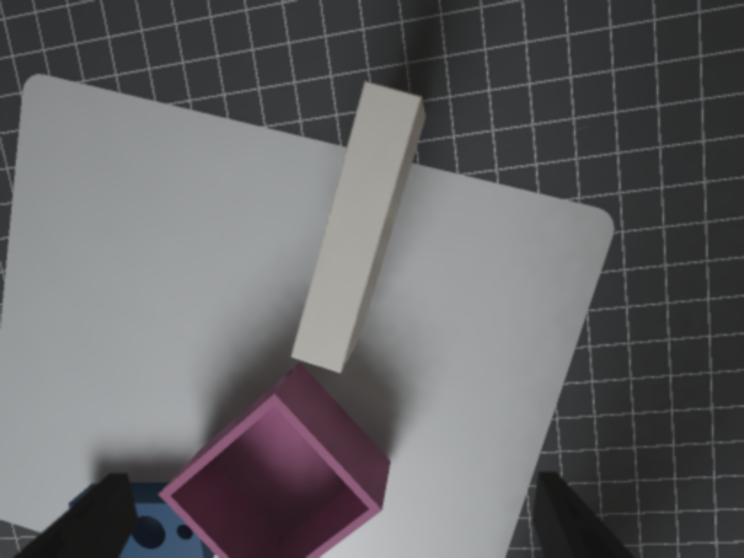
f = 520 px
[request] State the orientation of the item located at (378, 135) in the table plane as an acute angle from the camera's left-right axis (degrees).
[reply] about 74 degrees
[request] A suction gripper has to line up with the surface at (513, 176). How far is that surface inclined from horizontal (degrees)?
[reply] about 0 degrees
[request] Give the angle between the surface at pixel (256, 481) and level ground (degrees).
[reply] about 0 degrees
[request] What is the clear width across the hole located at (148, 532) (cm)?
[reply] about 2.8 centimeters
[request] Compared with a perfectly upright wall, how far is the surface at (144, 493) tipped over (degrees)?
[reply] about 0 degrees
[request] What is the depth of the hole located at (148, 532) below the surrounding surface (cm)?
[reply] about 1.5 centimeters
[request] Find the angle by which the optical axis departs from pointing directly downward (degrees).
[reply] about 12 degrees
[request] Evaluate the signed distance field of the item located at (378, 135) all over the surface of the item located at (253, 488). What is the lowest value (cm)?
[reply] about 3.6 centimeters
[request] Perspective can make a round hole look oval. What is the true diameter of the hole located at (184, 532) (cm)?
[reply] about 1.3 centimeters
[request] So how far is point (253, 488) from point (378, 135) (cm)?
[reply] about 28.4 centimeters
